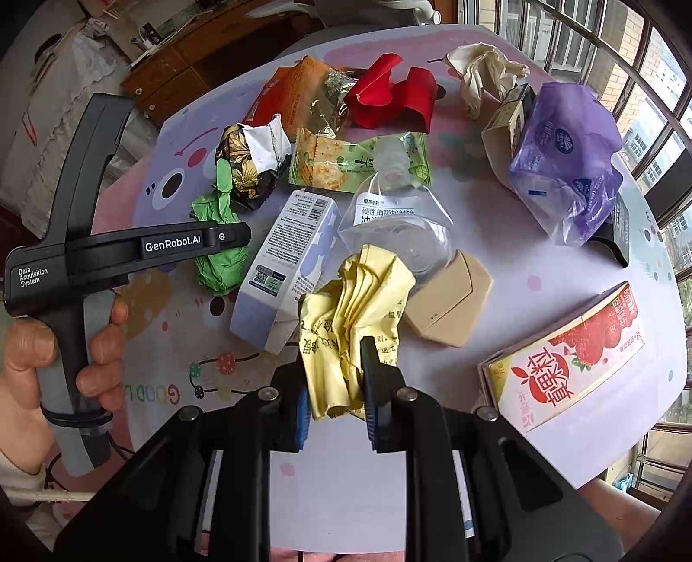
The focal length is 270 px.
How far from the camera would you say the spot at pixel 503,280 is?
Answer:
~16.8cm.
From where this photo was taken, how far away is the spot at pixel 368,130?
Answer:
~24.1cm.
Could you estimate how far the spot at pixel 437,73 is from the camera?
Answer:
~25.5cm.
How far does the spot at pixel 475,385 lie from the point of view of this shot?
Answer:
~15.2cm.
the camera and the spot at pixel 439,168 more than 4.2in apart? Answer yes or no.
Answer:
Yes.
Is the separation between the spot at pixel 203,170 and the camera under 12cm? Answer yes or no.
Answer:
No.
